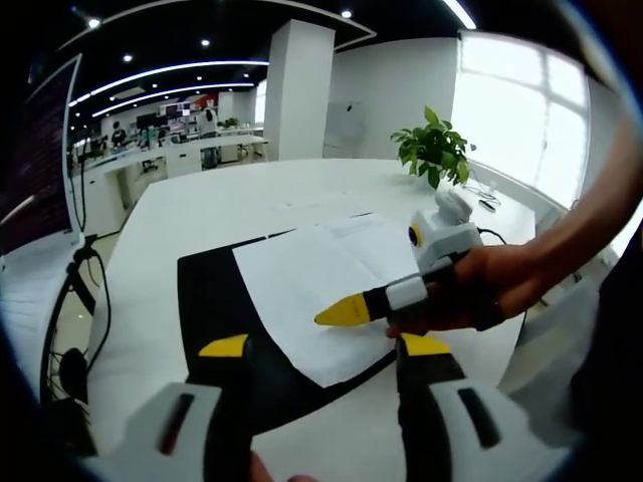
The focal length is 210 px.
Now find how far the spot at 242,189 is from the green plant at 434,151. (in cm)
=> about 80 centimetres
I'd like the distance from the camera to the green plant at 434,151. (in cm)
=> about 78 centimetres
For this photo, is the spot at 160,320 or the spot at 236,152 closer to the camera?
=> the spot at 160,320
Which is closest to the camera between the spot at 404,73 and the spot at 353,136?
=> the spot at 404,73
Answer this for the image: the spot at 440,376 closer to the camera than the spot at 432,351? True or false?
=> true
